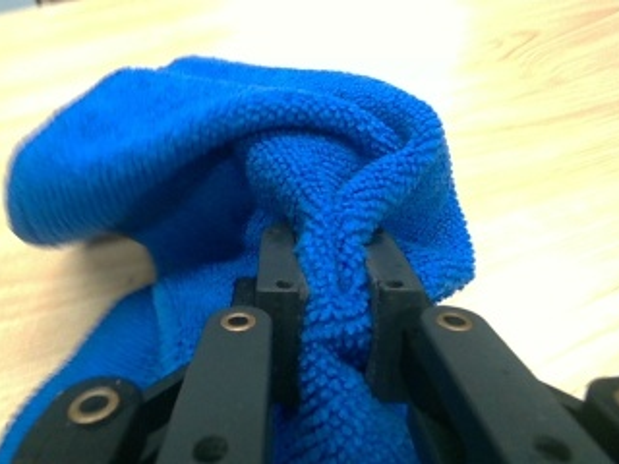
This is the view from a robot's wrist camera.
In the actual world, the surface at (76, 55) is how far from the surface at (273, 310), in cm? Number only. 25.1
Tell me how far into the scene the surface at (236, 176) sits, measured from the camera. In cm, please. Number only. 12.3
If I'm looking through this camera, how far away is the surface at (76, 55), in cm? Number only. 24.7
